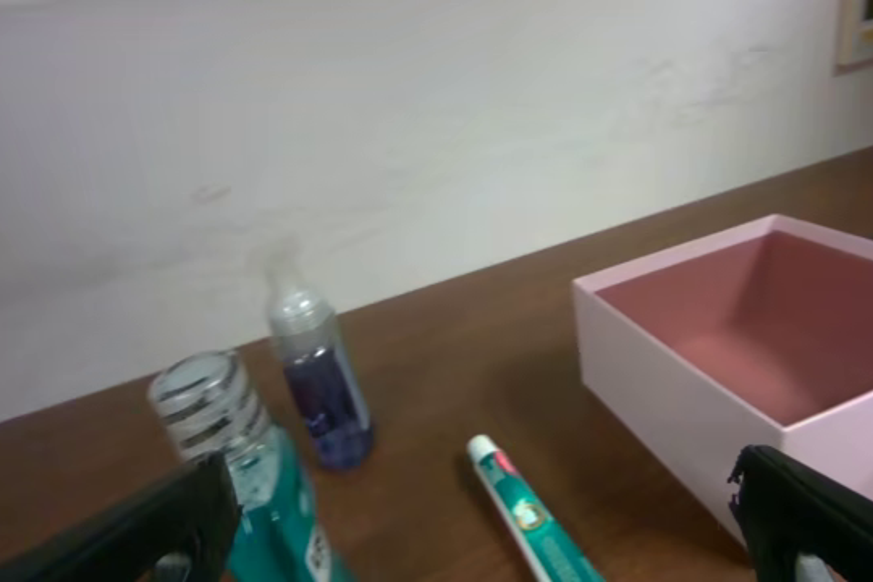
Q: On the screen, to get to the toothpaste tube, which vertical direction does the bottle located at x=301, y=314 need to take?
A: down
Q: To withdraw sideways from the container located at x=789, y=337, should the gripper move to the left or to the right?
A: left
Q: If the goal is clearance from the bottle, is the correct sideways move for the gripper right or left?
A: right
Q: To get the toothpaste tube over to the container located at x=789, y=337, would it have to move closer to the camera or farther from the camera?
A: farther
Q: relative to the container located at x=789, y=337, is the toothpaste tube left or right in the picture?
A: left
